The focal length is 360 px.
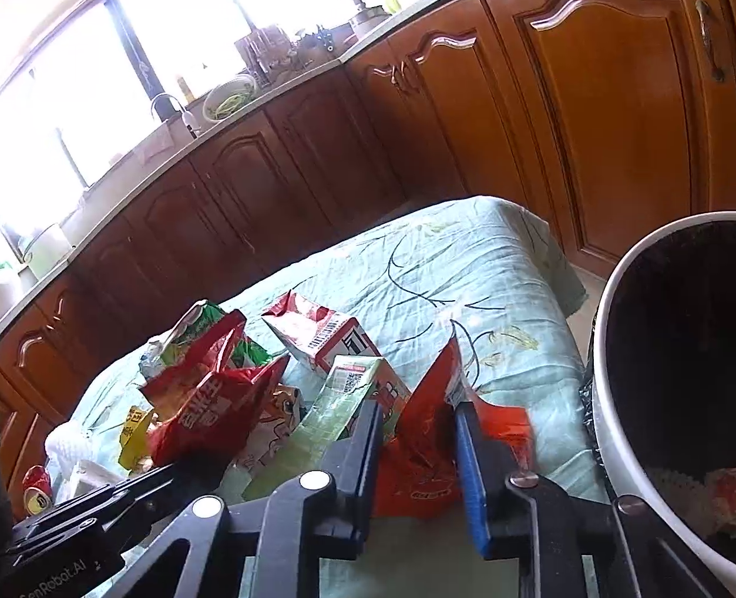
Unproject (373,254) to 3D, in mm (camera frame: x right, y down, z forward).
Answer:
(5, -42, 345)

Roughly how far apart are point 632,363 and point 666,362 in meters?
0.058

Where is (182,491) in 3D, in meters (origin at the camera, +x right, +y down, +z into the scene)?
(-0.080, 0.077, 0.120)

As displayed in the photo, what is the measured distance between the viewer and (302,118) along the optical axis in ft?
4.306

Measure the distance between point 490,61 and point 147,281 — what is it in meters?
1.459

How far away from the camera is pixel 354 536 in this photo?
6.5 cm

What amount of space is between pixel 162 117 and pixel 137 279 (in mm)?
918

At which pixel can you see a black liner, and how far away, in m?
(681, 365), 0.162 m

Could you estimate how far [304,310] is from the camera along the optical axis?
231mm

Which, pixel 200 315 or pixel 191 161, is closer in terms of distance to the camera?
pixel 200 315

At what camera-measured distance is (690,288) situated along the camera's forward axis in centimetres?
14.9

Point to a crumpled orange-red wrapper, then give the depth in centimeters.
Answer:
[424,425], 11.2 centimeters

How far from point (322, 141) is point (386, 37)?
0.572m

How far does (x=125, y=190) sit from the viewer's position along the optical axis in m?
1.584

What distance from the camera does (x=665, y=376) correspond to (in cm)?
16.1

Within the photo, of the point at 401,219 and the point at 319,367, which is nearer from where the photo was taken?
the point at 319,367

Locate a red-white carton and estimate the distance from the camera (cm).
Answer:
(319, 331), 20.1 cm

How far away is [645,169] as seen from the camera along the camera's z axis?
441 mm

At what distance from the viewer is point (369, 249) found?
35.6 cm

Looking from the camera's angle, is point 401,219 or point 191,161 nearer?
point 401,219
